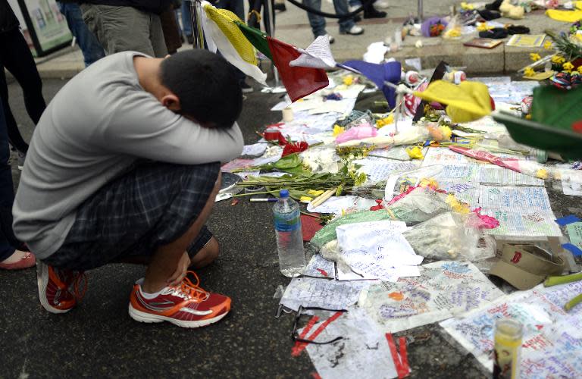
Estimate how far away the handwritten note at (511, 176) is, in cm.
306.1
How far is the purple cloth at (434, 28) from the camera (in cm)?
579.7
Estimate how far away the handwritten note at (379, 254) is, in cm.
246.3
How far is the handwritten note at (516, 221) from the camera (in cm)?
257.0
